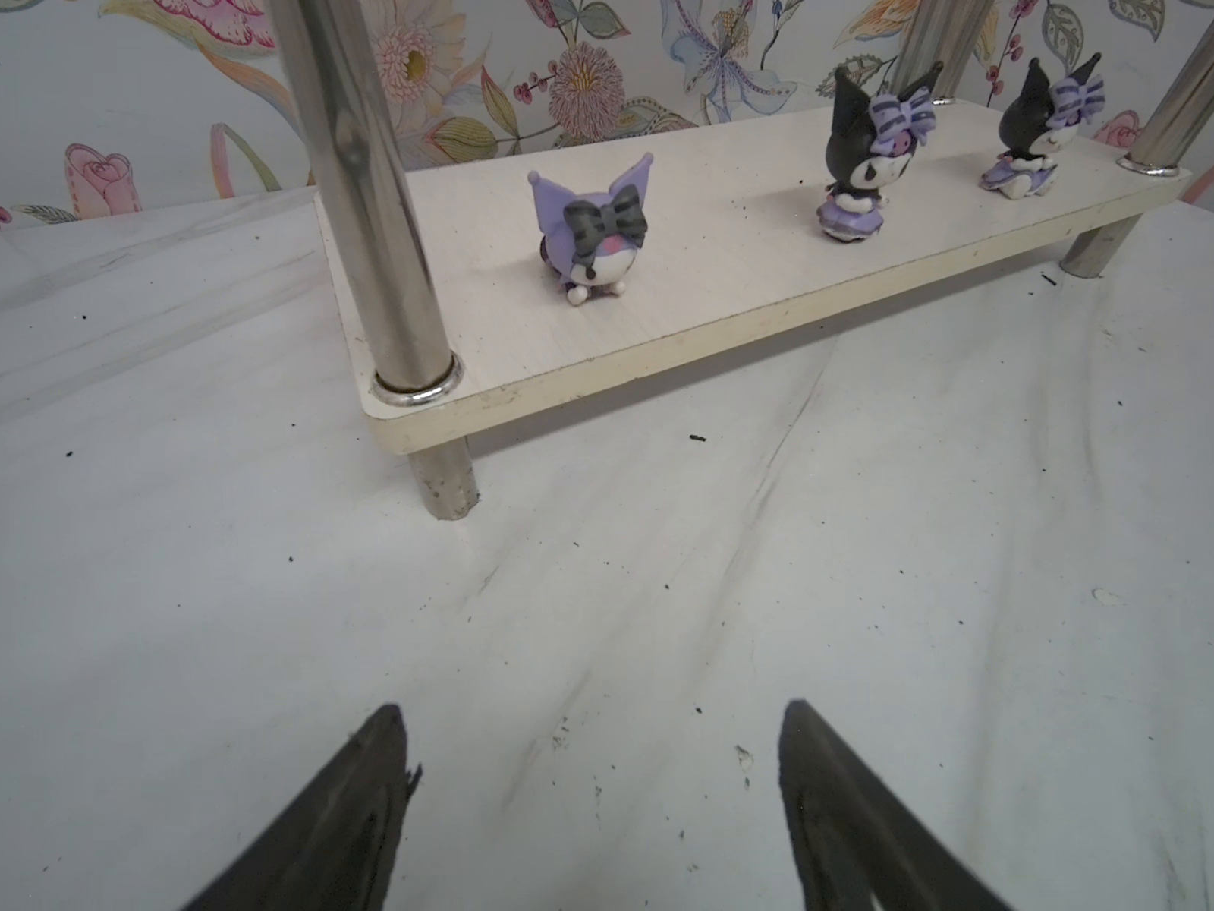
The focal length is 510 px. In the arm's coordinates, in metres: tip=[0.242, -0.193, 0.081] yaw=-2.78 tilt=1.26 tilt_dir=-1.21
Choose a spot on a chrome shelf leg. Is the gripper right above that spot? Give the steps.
Chrome shelf leg: pixel (372, 198)
Where the gripper would land: (586, 831)
Error right in the image ≈ -0.057 m
Error up in the image ≈ 0.104 m
Image right, in the arm's axes = (cos(yaw), sin(yaw)) = (cos(-2.78), sin(-2.78)) = (-0.935, -0.354)
Image up, in the arm's axes = (-sin(yaw), cos(yaw)) = (0.354, -0.935)
Move = error right * image right + error up * image up = -0.057 * (-0.935, -0.354) + 0.104 * (0.354, -0.935) = (0.090, -0.077) m
New position = tip + move = (0.242, -0.193) + (0.090, -0.077) = (0.332, -0.270) m
Distance to move = sqrt(0.090^2 + (-0.077)^2) = 0.118 m
Lined up (within 0.02 m)? 0.118 >= 0.02, so no
